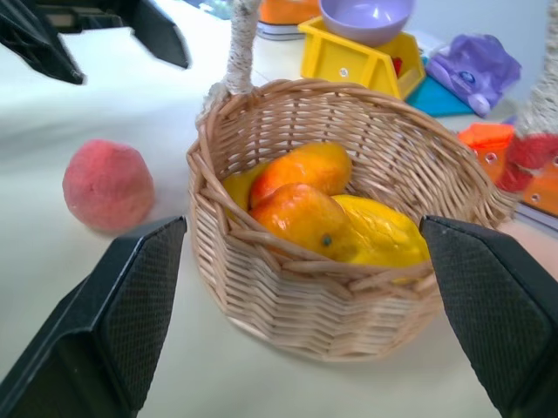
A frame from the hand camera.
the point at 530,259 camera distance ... 6.9 cm.
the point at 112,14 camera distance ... 22.8 cm.
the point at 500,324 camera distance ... 6.8 cm.
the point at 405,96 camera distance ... 49.3 cm.
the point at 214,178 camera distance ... 18.8 cm.
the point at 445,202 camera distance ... 24.8 cm.
